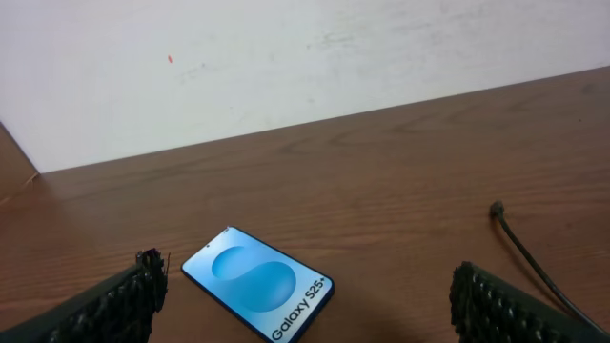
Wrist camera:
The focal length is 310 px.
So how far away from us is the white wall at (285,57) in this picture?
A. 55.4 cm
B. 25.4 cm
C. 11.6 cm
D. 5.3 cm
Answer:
A
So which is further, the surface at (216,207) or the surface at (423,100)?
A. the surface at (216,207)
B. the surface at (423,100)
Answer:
B
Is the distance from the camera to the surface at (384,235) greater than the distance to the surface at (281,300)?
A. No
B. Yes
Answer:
B
